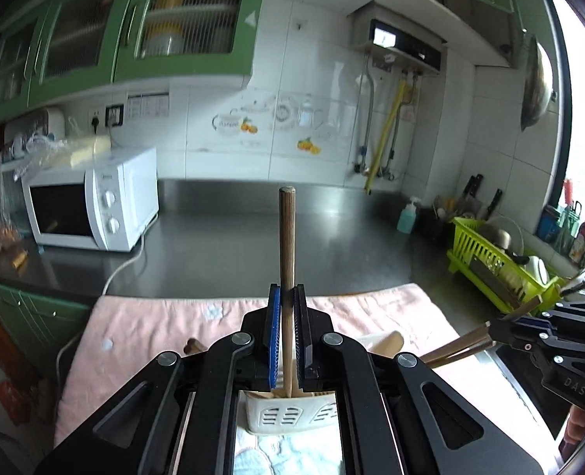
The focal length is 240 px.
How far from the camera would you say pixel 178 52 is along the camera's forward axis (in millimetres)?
482

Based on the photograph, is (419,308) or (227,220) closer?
(419,308)

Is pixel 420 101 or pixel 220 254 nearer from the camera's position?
pixel 220 254

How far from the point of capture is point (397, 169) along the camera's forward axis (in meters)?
1.015

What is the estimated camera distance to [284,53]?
69.5 centimetres

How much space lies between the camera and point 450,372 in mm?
342

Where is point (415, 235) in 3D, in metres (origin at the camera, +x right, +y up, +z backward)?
(0.543, 0.007, -0.961)

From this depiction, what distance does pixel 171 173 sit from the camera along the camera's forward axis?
81.5 cm

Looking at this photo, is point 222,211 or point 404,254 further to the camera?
point 222,211

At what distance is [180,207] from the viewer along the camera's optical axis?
0.868 m

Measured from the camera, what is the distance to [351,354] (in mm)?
71

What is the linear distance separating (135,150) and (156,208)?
8.95 inches

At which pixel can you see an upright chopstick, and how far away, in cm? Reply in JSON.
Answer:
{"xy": [287, 251], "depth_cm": 10.7}

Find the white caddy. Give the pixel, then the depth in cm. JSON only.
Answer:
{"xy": [282, 417], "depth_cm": 21.2}

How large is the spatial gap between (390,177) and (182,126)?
89.5 centimetres

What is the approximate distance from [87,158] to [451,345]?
907mm

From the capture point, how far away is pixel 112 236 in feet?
1.700

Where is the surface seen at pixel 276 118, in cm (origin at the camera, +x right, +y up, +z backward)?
(-5.9, 44.4, -81.8)

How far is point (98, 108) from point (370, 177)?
1.190m
